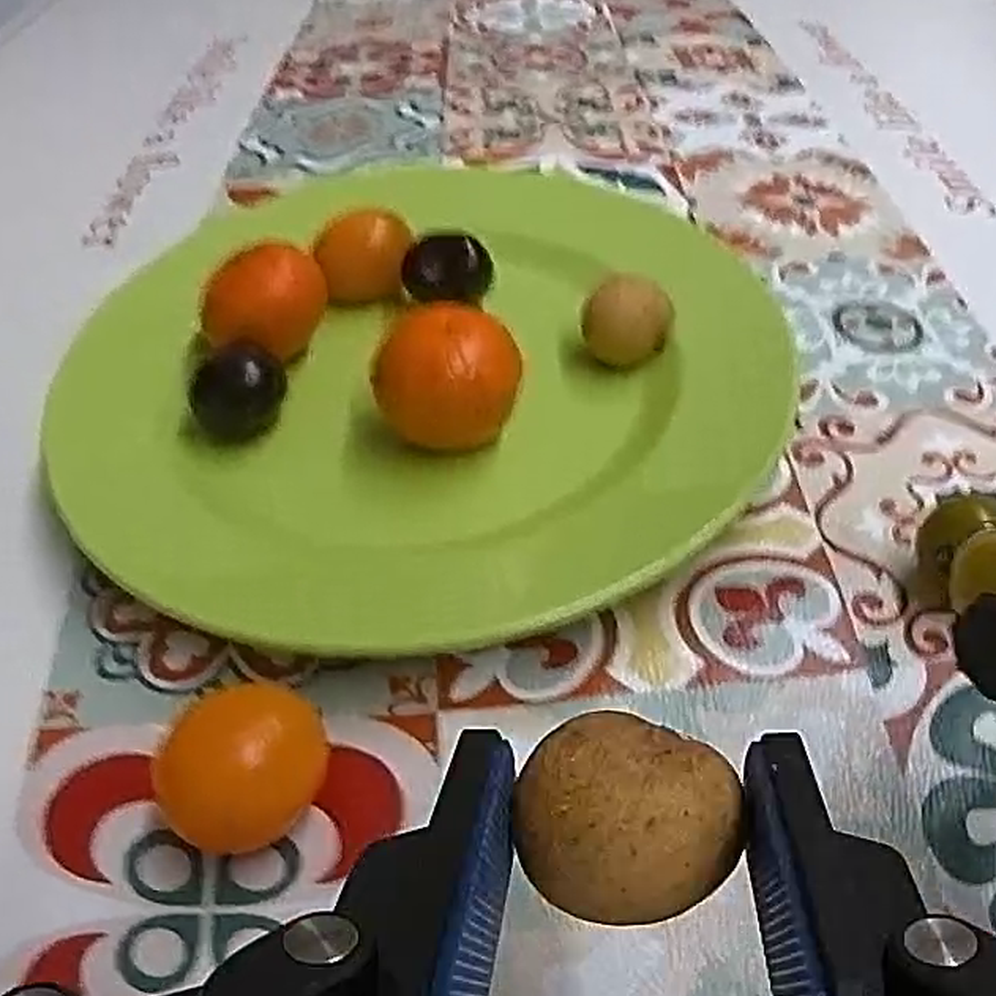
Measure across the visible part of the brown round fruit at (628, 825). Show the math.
True span ≈ 2.7 cm
Edge pixels: (628, 712), (628, 927)
Apparent span = 927 − 712 = 215 px
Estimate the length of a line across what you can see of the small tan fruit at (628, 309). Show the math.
True span ≈ 3.0 cm
Edge pixels: (617, 370), (636, 273)
Apparent span = √((636 − 617)² + (370 − 273)²) = 99 px
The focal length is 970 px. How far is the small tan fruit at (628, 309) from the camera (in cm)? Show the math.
Distance = focal length × true span / apparent span = 970 × 3.0 / 99 = 29.4 cm
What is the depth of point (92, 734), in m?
0.20
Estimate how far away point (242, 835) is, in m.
0.17
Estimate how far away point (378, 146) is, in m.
0.41
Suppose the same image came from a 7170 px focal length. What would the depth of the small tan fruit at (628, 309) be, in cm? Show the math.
Distance = focal length × true span / apparent span = 7170 × 3.0 / 99 = 217.3 cm
